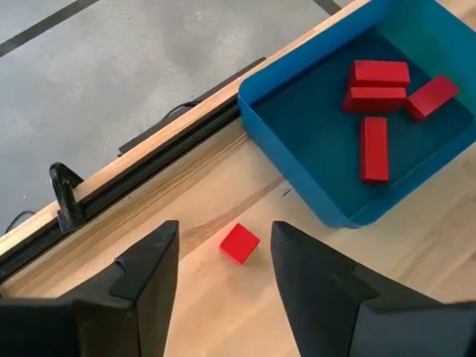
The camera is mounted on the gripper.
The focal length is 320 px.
Suppose a bug flipped the camera feed horizontally. Would the red cube located at [237, 246] then show up to the left or right of the red oblong block located at [440, 89]?
=> Right
If the red oblong block located at [440, 89] slides right in the image, does the sideways gap between it and the red cube located at [237, 246] get smaller?
=> No
If the rectangular blue plastic tray located at [405, 30] gets towed away from the middle of the image, which side goes first, left or right?
=> Right
